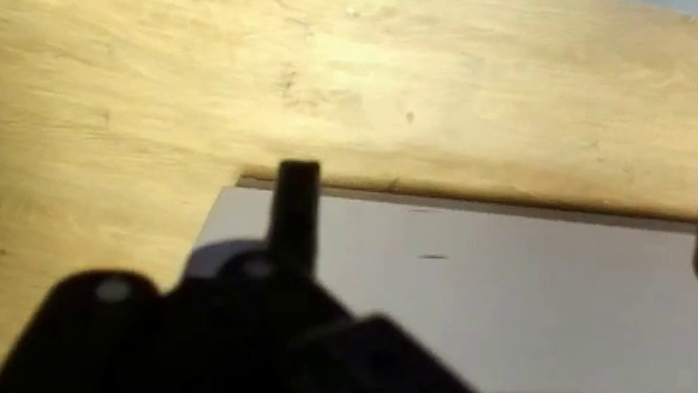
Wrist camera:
Q: I need to know if point 25,359 is closer than 2 in to the camera. Reply YES or NO.
A: NO
Q: Camera distance of point 338,197 in inches?
A: ~22.7 in
Q: Find the distance between point 190,144 and the camera. Use inches.
A: ~24.5 in
Q: Point 210,64 is how far from the camera in inches?
A: ~22.8 in
Q: What's the camera depth reading for point 119,66 in inches?
A: ~23.3 in
Q: Distance of point 681,280 from the lens in inches?
A: ~22.2 in
Q: Distance of point 298,131 relative to point 210,64 in inches?
A: ~3.0 in
Q: How far is point 119,66 away from point 190,144 in inches?
A: ~2.9 in
